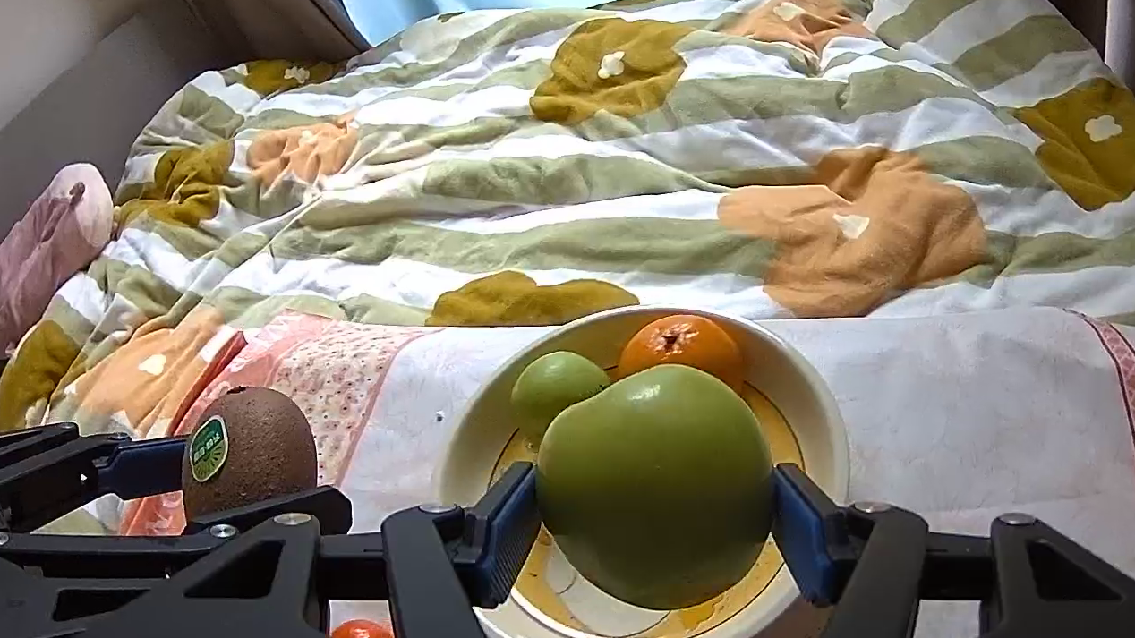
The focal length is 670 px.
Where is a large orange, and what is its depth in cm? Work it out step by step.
Pixel: (682, 339)
Opposite edges: (628, 342), (742, 356)
Apparent span = √((742 − 628)² + (356 − 342)²) = 115 px
True span ≈ 5.6 cm
Depth = focal length × true span / apparent span = 670 × 5.6 / 115 = 32.6 cm
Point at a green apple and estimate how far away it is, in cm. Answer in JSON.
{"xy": [652, 485], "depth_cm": 11.8}
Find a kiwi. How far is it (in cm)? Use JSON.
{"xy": [249, 448], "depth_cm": 16.6}
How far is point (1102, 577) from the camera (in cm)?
6.8
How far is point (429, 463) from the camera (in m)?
0.368
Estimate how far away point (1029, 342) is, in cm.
33.3
